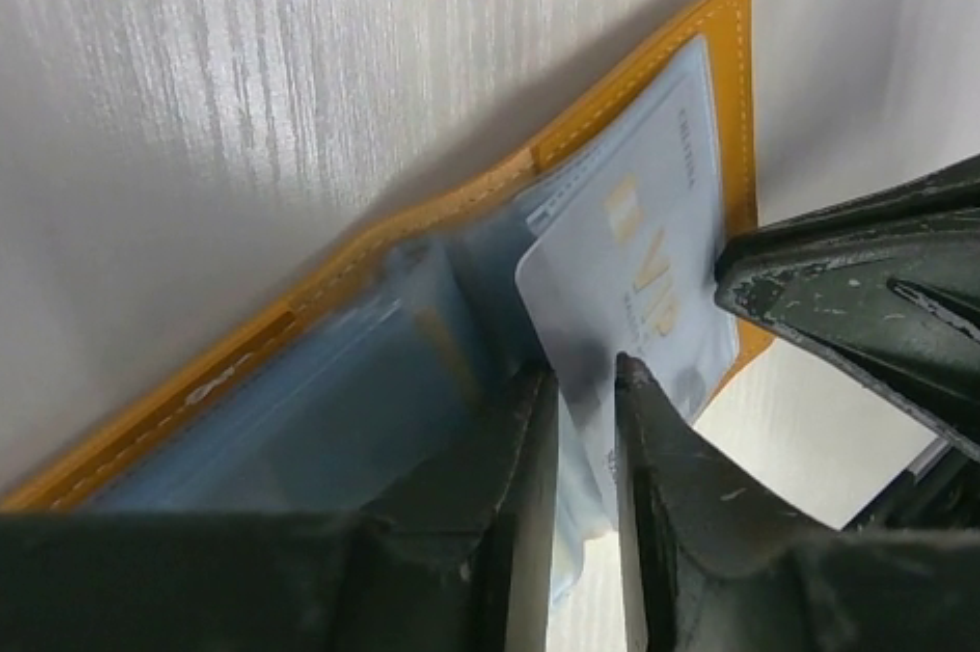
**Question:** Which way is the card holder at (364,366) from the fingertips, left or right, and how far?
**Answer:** left by 3.1 centimetres

